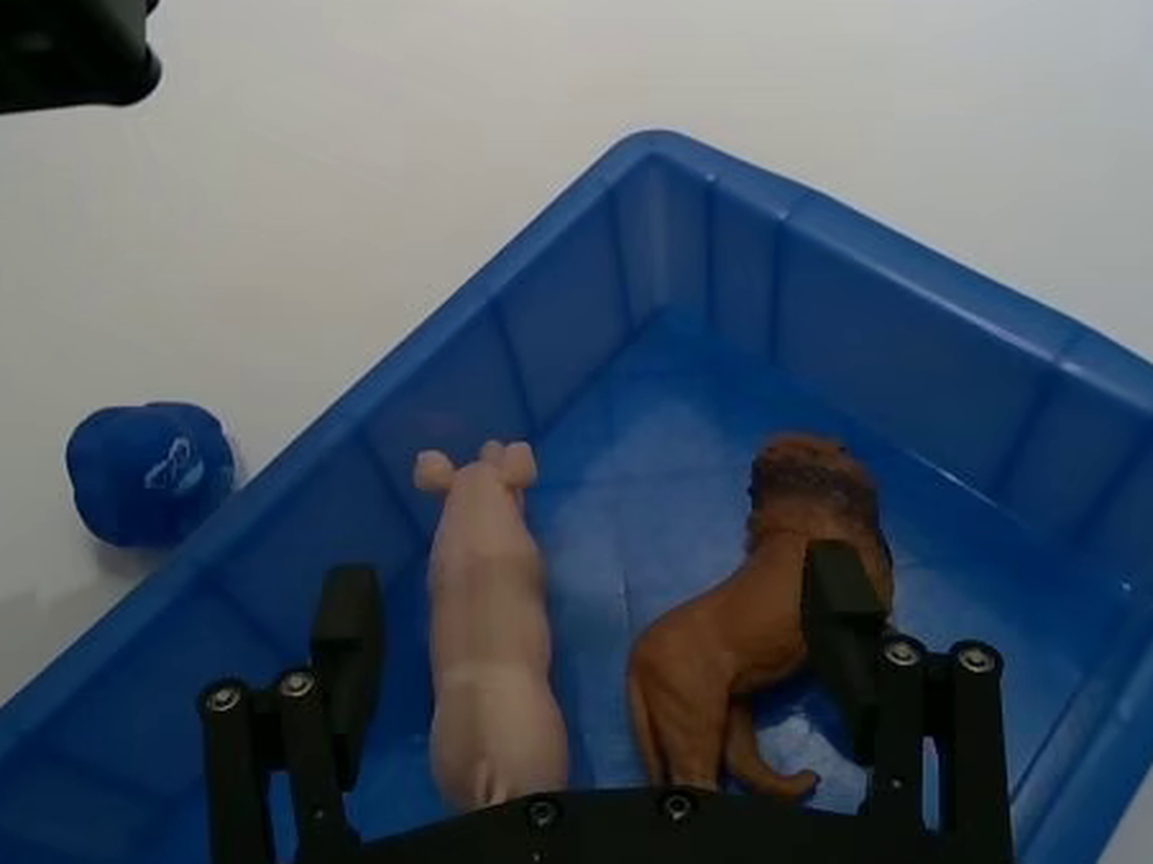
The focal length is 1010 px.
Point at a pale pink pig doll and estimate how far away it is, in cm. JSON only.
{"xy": [497, 727], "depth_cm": 21.9}
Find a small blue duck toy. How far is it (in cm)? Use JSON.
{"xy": [149, 466], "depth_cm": 28.1}
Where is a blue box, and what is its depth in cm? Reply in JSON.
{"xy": [1087, 517], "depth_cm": 25.7}
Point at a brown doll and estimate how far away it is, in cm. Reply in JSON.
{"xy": [729, 642], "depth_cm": 24.1}
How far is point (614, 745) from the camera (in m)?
0.26
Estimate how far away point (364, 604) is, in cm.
15.9
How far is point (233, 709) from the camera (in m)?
0.14
